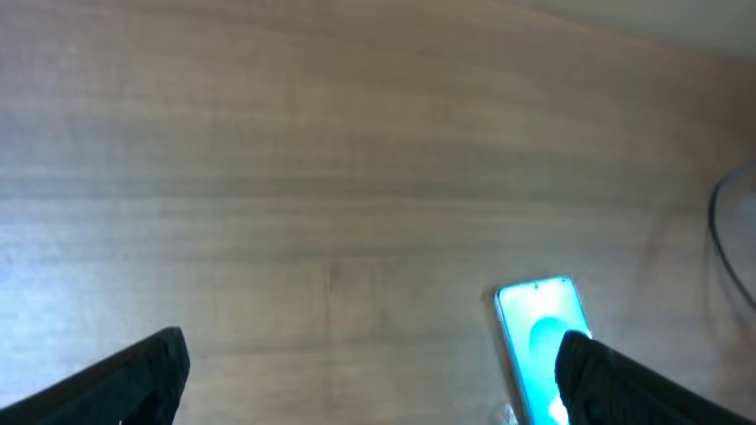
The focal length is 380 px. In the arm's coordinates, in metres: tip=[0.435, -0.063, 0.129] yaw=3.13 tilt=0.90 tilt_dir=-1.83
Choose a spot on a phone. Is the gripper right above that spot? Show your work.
Phone: pixel (539, 307)
Where the gripper would land: (305, 364)
Gap right in the picture: about 0.161 m
Gap up in the picture: about 0.041 m
Picture right, in the arm's axes = (cos(yaw), sin(yaw)) = (cos(3.13), sin(3.13)) = (-1.000, 0.012)
Picture up, in the arm's axes = (-sin(yaw), cos(yaw)) = (-0.012, -1.000)
Move = gap right * picture right + gap up * picture up = 0.161 * (-1.000, 0.012) + 0.041 * (-0.012, -1.000) = (-0.161, -0.039) m
New position = tip + move = (0.435, -0.063) + (-0.161, -0.039) = (0.274, -0.102) m
Distance to move = sqrt((-0.161)^2 + (-0.039)^2) = 0.166 m
Lined up (within 0.02 m)? 0.166 >= 0.02, so no
